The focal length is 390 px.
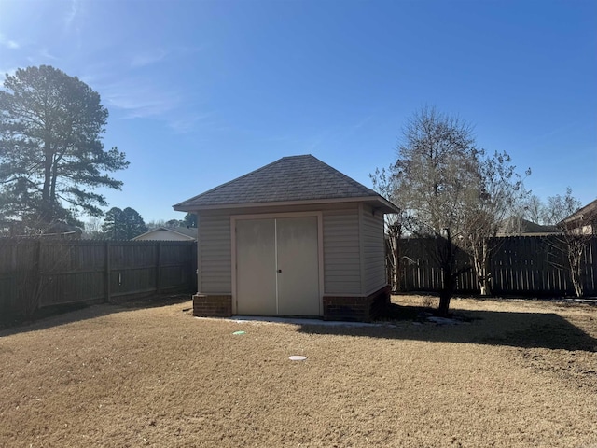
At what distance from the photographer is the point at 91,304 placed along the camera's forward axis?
1045 centimetres

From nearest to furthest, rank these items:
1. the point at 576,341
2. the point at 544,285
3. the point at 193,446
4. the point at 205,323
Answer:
1. the point at 193,446
2. the point at 576,341
3. the point at 205,323
4. the point at 544,285

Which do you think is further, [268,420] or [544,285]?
[544,285]

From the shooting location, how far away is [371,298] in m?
8.04

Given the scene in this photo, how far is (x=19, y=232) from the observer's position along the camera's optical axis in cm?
917

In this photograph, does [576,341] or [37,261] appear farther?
[37,261]

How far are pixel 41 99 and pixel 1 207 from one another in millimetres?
5581

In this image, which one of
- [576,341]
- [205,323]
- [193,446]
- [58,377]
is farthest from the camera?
[205,323]

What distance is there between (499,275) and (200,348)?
9.72 m

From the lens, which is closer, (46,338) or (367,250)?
(46,338)

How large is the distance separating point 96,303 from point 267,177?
19.5ft

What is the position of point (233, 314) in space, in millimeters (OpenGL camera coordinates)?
(-1385, -1923, -8422)

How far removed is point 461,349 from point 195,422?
390 centimetres

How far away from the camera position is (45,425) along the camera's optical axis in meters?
3.37

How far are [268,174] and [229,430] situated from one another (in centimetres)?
682

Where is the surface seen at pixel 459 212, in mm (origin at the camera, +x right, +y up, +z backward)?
(5314, 385, -13016)

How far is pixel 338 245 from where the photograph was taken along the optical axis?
7.84 metres

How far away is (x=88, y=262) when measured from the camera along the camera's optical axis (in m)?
10.6

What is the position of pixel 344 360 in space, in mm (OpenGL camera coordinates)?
(589, -1742, -5023)

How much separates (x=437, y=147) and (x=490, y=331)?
9521 mm

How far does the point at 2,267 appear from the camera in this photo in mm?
8375

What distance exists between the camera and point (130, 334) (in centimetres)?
637

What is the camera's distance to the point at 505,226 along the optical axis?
14.9 meters
